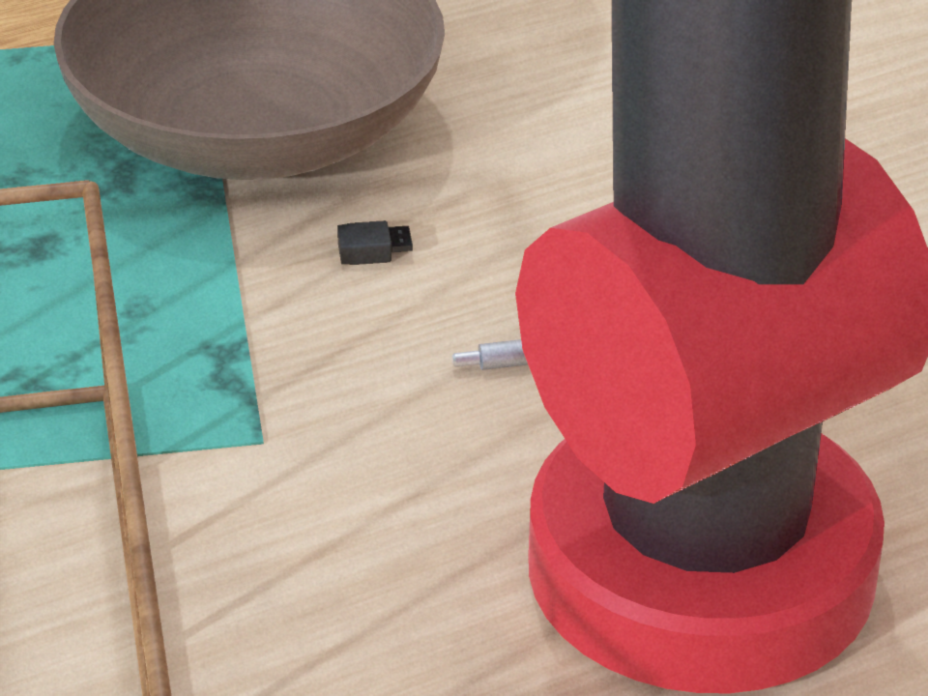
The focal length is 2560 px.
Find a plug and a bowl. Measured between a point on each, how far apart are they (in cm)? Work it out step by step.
Plug: at (371, 242), depth ≈ 104.2 cm
Bowl: at (248, 77), depth ≈ 114.6 cm
Difference in the image plane ≈ 9.8 cm
Depth difference = 114.6 − 104.2 = 10.4 cm
Straight-line distance = √(difference in the image plane² + depth difference²) = √(9.8² + 10.4²) = 14.3 cm
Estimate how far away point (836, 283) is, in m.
0.796
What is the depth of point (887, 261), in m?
0.806
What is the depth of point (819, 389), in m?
0.802
